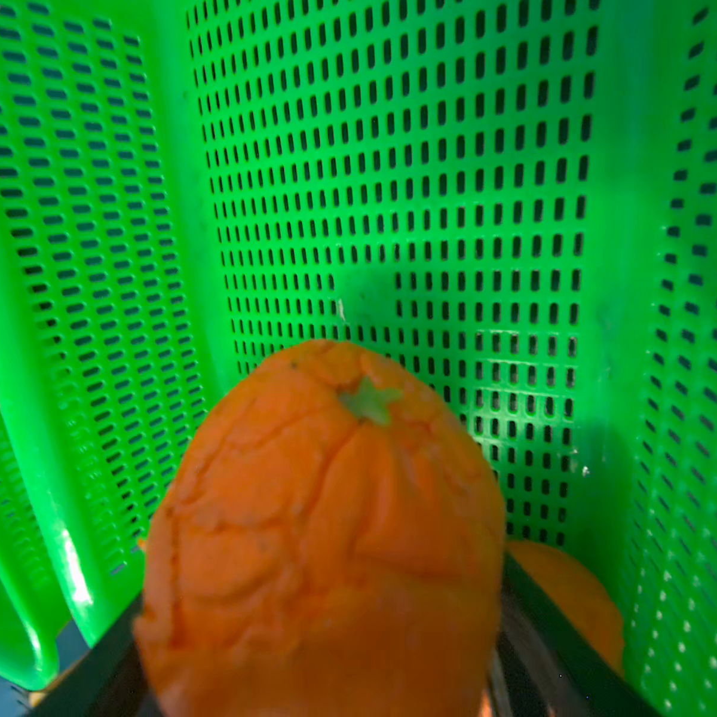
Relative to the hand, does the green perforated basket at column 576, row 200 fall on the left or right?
right
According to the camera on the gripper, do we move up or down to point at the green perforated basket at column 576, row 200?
up
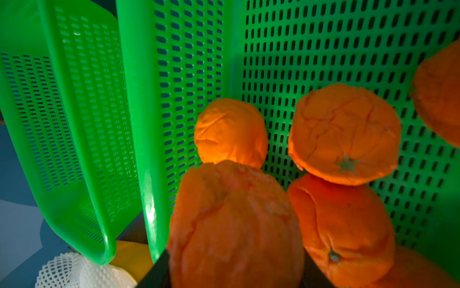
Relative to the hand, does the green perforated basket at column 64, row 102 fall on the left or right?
left
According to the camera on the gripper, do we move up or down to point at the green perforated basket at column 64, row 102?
up
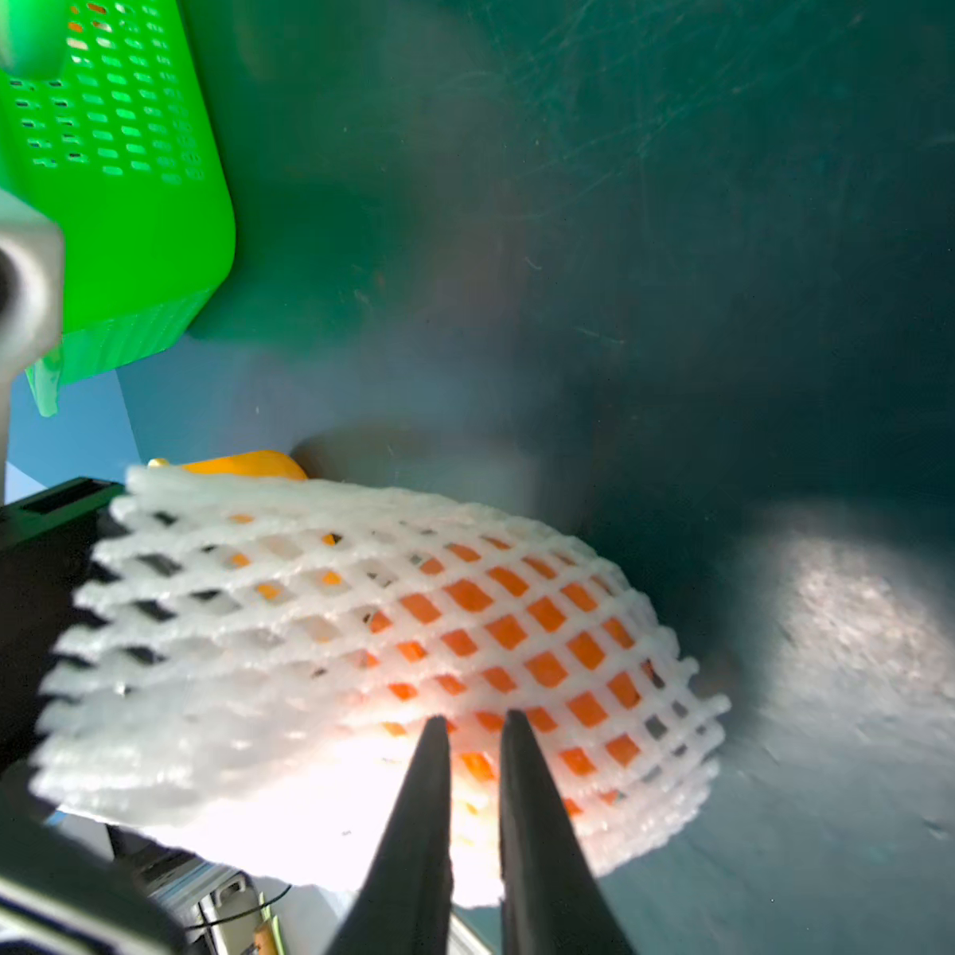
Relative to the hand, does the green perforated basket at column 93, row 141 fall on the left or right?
left
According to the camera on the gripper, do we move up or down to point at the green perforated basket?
up
